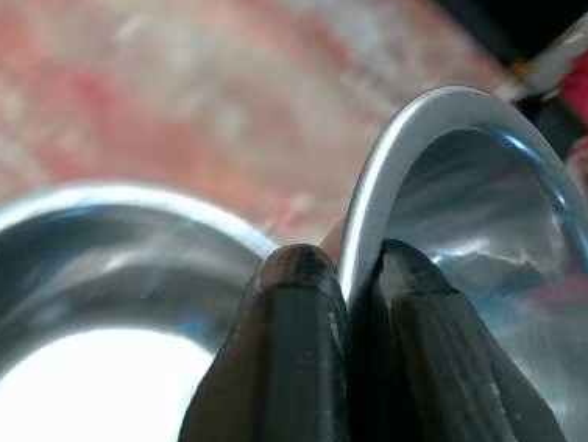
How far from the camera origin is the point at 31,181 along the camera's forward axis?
0.250 m

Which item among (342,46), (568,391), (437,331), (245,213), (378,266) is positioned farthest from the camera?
(342,46)

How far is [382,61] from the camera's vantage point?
58.6 centimetres

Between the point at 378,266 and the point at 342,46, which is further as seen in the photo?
the point at 342,46

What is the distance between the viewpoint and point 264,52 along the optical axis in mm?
443

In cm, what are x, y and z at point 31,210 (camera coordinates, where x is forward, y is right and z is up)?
(18.4, -7.7, 0.3)

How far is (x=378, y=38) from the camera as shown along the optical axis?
61.8 cm

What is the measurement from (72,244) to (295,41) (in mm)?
334

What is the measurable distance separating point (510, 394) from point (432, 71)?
64.1 cm

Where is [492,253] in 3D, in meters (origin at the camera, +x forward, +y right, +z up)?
(0.174, 0.054, -0.009)

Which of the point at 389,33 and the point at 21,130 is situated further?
the point at 389,33

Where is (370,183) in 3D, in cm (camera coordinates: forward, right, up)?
(9.6, 1.1, 0.6)

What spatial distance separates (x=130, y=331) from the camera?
216 millimetres

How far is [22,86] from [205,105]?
0.352 ft

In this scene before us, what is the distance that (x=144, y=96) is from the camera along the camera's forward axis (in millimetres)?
328

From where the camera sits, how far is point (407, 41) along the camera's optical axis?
2.199ft

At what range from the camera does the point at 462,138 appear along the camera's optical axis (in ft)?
0.454

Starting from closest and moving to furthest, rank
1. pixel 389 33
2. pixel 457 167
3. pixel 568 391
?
pixel 457 167 < pixel 568 391 < pixel 389 33

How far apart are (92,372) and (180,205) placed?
6.3 cm

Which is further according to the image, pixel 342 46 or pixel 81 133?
pixel 342 46

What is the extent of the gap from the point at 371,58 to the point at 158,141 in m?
0.313

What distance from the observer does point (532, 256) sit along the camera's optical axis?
176 millimetres
